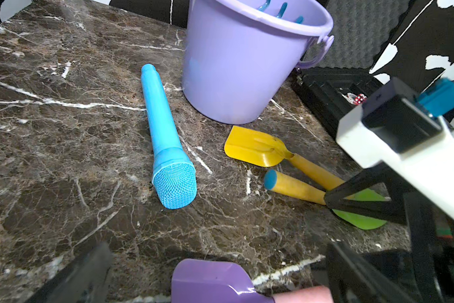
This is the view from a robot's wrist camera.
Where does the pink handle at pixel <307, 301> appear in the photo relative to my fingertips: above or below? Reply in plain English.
The pink handle at pixel <307, 301> appears below the fingertips in the photo.
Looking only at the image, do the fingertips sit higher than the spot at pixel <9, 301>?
Yes.
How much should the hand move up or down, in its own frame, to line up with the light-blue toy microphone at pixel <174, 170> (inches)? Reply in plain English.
You'd move 2.2 inches down.
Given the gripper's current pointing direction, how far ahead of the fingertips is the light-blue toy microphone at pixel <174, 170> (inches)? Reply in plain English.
5.0 inches more.
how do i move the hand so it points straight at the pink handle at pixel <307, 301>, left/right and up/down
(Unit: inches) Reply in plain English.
Translate 3.4 inches right and 5.9 inches down.
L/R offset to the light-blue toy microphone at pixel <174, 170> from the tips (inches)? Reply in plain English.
About 1.7 inches left, I think.
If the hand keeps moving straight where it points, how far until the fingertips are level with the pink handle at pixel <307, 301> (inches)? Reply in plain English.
About 2.3 inches, forward only.
